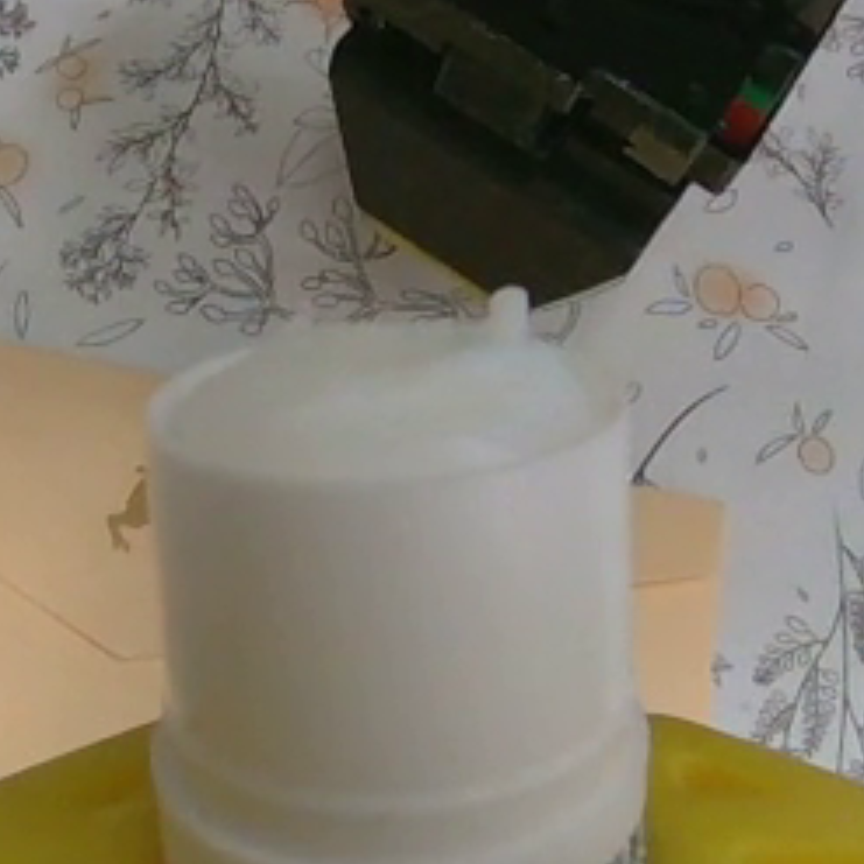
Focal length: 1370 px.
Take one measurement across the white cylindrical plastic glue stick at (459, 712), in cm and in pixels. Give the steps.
Real size: about 2.3 cm
Endpoints: (165, 716), (641, 710)
Size in the image = sqrt((641 - 165)^2 + (716 - 710)^2) = 476 px
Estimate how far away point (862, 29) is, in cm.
35.2
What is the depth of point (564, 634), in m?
0.060
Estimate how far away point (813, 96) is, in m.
0.340
